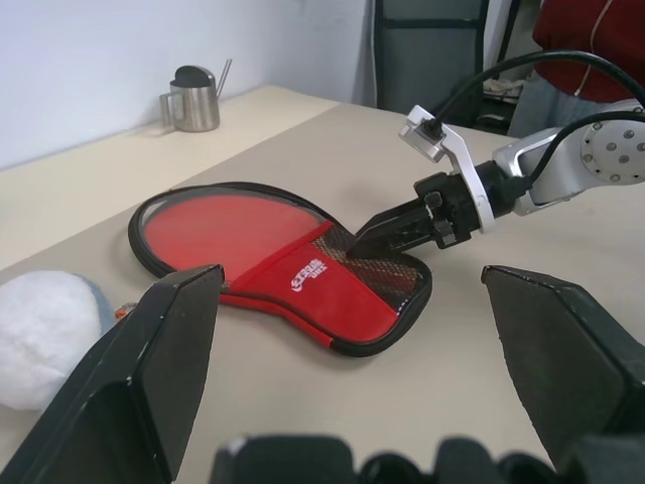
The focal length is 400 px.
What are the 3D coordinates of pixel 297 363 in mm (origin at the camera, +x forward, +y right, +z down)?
(286, -14, 86)

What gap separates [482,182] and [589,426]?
10.53 inches

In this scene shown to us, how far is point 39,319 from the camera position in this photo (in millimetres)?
249

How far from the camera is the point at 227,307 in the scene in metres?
0.331

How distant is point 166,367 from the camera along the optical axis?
0.067 metres

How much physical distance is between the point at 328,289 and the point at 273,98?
0.653m

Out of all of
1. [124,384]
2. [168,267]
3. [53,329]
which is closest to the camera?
[124,384]

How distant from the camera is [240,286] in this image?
1.069 feet

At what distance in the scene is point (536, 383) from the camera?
7.8 centimetres

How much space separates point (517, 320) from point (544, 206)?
0.268 meters

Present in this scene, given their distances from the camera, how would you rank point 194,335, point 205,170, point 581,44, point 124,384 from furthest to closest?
point 581,44 > point 205,170 > point 194,335 > point 124,384

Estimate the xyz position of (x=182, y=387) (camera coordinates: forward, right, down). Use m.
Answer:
(0.074, -0.025, 0.027)

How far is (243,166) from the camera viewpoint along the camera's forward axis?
0.566m

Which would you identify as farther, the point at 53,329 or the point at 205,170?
the point at 205,170

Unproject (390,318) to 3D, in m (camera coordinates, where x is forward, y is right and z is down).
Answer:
(0.293, 0.054, 0.054)

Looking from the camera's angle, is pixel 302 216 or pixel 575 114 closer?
pixel 302 216

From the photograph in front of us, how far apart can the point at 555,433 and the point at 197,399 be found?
69mm

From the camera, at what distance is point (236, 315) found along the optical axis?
324mm

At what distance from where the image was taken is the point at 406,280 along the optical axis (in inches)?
12.84

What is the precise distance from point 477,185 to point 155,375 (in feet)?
0.930

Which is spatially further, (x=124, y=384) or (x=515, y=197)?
(x=515, y=197)

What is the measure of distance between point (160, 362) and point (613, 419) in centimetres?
7.2

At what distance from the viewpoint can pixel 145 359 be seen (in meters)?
0.061
